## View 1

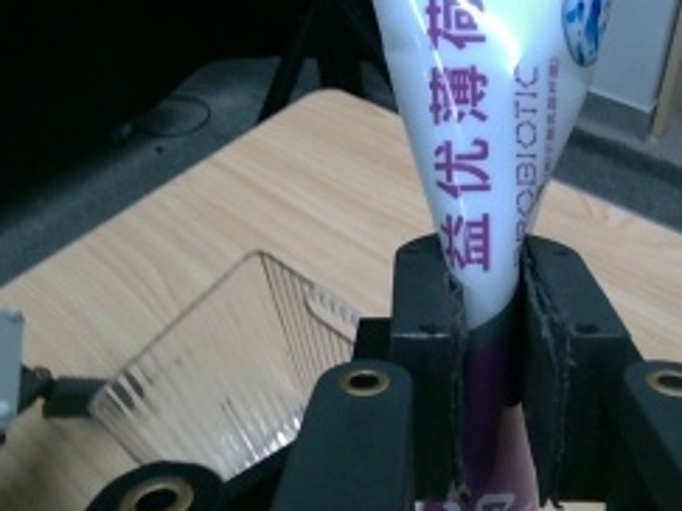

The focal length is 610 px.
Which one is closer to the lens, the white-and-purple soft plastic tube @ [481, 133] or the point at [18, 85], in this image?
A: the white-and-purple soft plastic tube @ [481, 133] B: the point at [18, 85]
A

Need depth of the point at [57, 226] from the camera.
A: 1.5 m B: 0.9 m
A

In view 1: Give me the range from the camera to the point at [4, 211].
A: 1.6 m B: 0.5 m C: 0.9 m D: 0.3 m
A

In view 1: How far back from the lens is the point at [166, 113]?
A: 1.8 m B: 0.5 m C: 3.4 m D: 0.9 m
A

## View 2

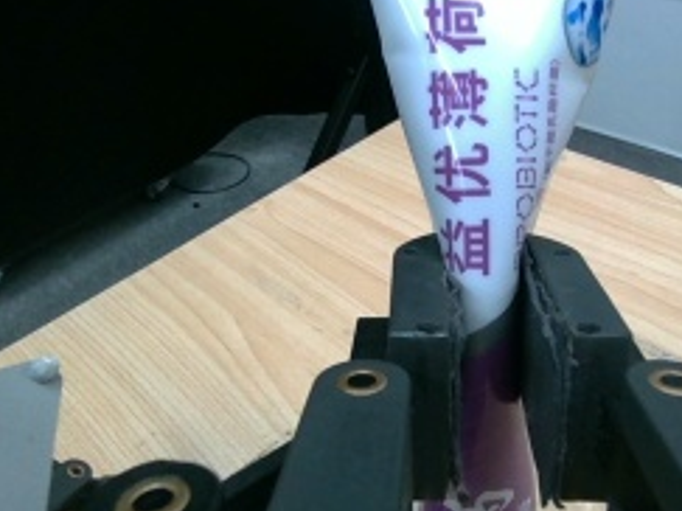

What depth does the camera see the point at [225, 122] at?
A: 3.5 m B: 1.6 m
B

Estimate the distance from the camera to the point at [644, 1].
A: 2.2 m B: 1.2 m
B

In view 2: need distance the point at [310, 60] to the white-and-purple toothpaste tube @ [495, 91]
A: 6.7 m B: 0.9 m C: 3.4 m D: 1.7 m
D

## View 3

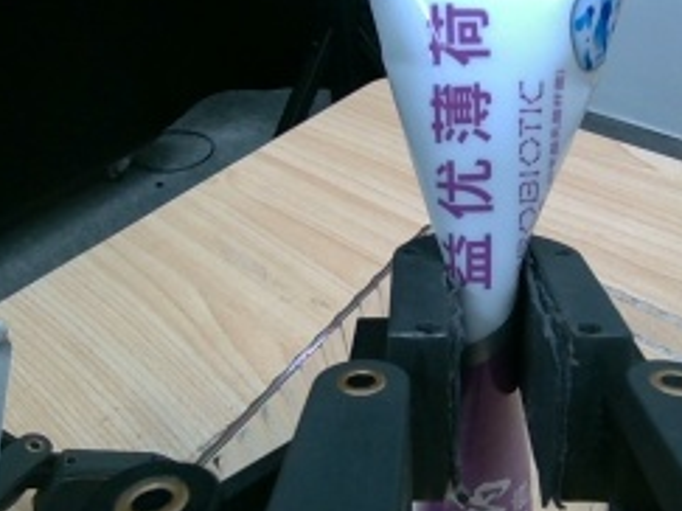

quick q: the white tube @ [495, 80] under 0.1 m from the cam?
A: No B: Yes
B

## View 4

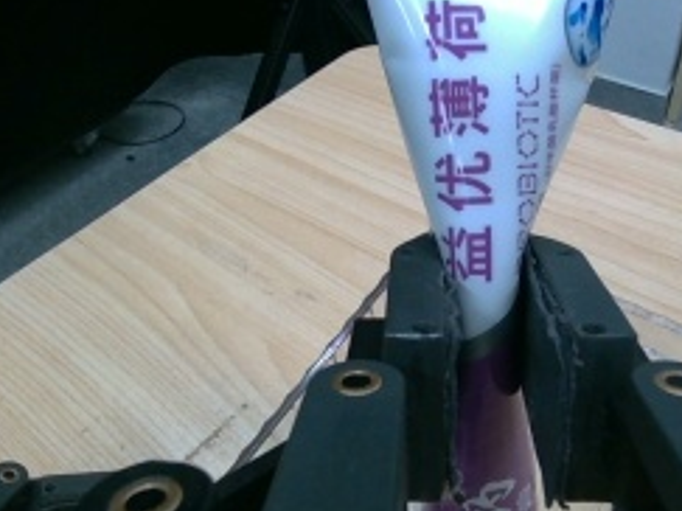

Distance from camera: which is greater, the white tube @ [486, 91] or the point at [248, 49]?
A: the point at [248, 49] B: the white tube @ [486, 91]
A

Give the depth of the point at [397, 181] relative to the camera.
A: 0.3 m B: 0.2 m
A

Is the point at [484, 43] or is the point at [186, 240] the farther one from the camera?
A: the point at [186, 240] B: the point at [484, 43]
A

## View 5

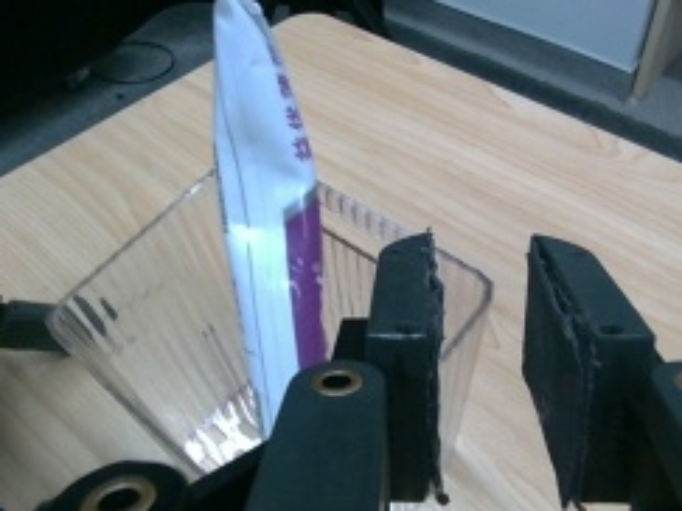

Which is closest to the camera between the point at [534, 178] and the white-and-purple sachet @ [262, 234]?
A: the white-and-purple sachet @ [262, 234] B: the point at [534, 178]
A

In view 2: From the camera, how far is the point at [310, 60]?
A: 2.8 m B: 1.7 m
B

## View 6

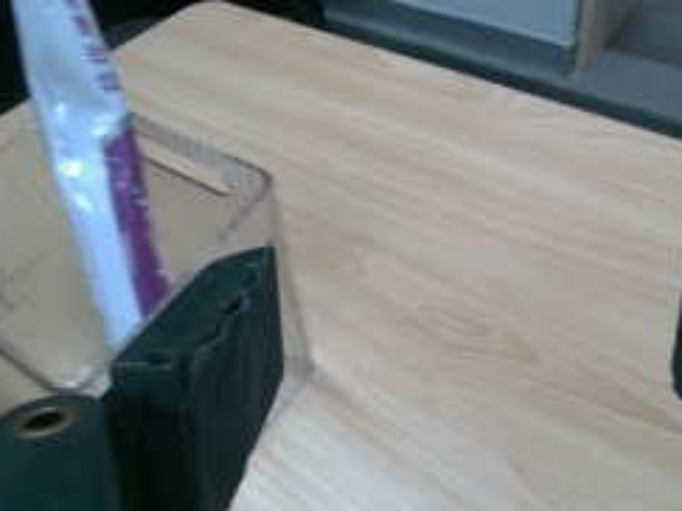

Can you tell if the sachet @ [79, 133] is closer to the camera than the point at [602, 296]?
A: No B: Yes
B

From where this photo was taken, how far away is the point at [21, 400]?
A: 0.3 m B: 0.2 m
A

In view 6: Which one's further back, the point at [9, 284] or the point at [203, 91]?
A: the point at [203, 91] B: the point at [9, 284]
A

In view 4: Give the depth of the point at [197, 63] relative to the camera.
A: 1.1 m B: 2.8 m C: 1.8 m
C

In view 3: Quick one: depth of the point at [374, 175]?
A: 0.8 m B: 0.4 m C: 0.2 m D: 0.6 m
B

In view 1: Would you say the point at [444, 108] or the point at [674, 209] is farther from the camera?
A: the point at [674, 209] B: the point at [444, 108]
A

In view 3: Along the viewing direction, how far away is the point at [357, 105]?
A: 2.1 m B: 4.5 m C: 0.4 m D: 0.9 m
C

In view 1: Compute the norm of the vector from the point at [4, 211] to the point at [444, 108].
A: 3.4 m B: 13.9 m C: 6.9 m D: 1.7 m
D

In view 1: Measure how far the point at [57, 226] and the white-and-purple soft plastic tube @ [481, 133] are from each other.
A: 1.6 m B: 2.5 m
A

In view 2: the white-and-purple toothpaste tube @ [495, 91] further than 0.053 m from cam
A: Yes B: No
A

